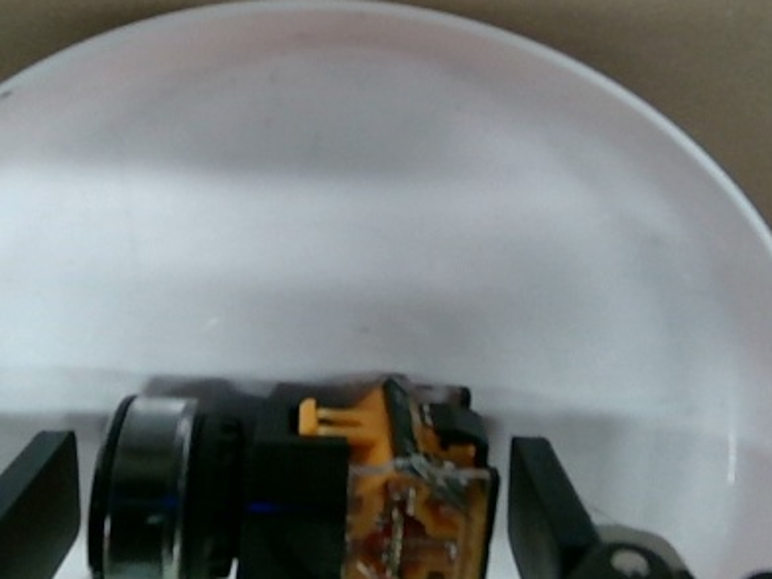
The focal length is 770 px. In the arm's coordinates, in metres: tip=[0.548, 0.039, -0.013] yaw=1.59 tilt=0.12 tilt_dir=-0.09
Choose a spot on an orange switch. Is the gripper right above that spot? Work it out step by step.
Orange switch: at (396, 534)
Going straight down, the gripper lands at: (301, 457)
Gap right in the image ≈ 0.018 m
Gap up in the image ≈ 0.009 m, ignoring height (the point only appears below the landing spot because of the viewpoint)
Image right, in the arm's axes = (cos(yaw), sin(yaw)) = (cos(1.59), sin(1.59)) = (-0.019, 1.000)
Image up, in the arm's axes = (-sin(yaw), cos(yaw)) = (-1.000, -0.019)
Move = gap right × image right + gap up × image up = 0.018 × (-0.019, 1.000) + 0.009 × (-1.000, -0.019) = (-0.009, 0.018) m
Goal = tip + move = (0.548, 0.039) + (-0.009, 0.018) = (0.539, 0.057) m
Distance to move = √((-0.009)² + 0.018²) = 0.02012 m
Lined up (within 0.02 m)? 0.02012 ≥ 0.02, so no
